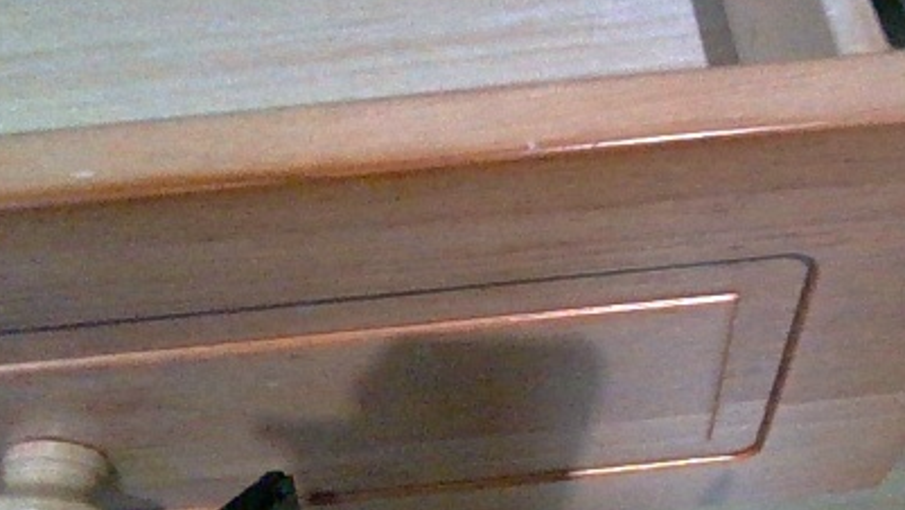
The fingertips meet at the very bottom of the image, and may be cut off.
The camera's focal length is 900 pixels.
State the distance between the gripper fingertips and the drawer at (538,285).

0.047 metres.

